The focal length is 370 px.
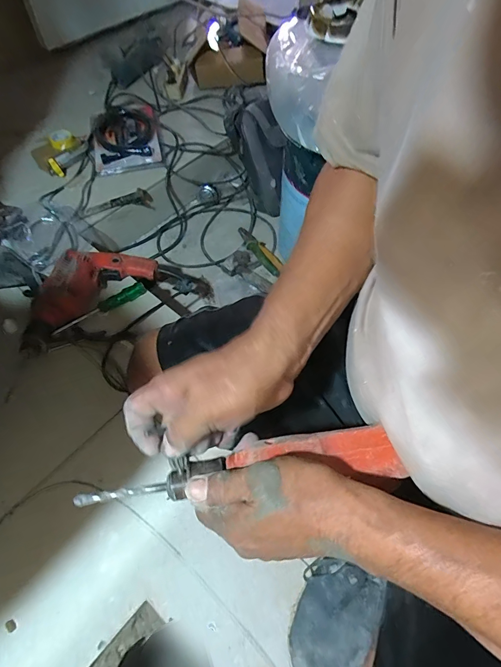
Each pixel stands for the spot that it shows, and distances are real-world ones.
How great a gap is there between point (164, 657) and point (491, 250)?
2.037 ft

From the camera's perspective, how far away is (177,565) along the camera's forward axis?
505 millimetres

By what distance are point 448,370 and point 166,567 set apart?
479 mm

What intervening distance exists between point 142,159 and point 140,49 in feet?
2.345

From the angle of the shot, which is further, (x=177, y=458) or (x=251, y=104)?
(x=251, y=104)

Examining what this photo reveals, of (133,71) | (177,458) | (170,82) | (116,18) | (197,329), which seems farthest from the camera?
(116,18)

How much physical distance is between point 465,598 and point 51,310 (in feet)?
2.239

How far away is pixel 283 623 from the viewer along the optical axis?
0.471m

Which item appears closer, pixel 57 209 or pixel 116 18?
pixel 57 209

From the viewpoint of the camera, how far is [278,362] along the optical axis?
27.8cm

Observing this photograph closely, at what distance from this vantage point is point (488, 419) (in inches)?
7.24

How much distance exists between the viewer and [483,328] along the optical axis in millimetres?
183

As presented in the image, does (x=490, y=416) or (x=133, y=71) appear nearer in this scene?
(x=490, y=416)

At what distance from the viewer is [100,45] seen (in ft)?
4.132

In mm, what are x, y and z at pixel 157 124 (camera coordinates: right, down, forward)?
(-257, -576, 1012)

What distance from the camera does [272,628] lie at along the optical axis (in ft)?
1.535

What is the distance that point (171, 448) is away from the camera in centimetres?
28.9

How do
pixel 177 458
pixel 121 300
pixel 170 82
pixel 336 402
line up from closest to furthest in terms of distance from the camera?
1. pixel 177 458
2. pixel 336 402
3. pixel 121 300
4. pixel 170 82

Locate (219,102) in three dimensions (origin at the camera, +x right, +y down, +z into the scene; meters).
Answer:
(-0.095, -0.716, 1.136)

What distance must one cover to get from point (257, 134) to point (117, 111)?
0.442 meters

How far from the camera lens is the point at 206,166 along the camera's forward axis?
3.337ft

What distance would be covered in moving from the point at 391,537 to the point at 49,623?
1.580 ft

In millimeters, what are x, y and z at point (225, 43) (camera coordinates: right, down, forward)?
(-82, -943, 1192)
